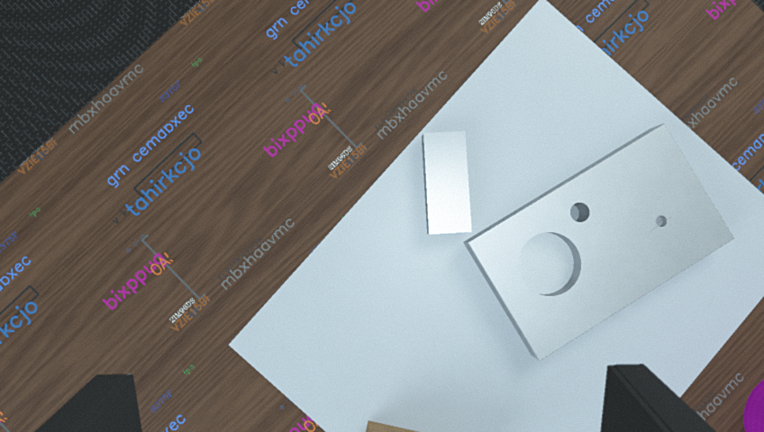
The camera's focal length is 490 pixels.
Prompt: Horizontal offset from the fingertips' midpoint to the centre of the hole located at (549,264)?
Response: 0.13 m.

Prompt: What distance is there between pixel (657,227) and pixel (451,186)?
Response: 0.15 m.

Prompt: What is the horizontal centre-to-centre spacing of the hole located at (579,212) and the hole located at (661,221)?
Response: 0.06 m.

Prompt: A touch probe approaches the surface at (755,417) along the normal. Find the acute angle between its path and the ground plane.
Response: 0°.

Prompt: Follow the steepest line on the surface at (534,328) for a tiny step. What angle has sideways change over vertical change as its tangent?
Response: 90°.

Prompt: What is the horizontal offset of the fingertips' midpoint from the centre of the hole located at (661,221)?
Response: 0.21 m.

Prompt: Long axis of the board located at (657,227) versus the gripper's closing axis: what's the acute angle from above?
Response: 30°.

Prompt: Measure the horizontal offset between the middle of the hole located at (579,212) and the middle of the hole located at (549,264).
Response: 0.04 m.

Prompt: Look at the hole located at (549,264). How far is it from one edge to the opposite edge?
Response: 0.04 m.

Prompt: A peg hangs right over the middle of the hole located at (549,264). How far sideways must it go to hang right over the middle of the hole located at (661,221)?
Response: 0.08 m.

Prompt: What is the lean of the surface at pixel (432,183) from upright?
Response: 89°.

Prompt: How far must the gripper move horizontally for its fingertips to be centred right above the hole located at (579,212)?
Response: 0.16 m.

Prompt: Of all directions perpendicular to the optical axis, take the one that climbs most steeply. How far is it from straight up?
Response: 87°.

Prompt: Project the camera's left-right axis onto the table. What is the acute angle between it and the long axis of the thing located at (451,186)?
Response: 87°.

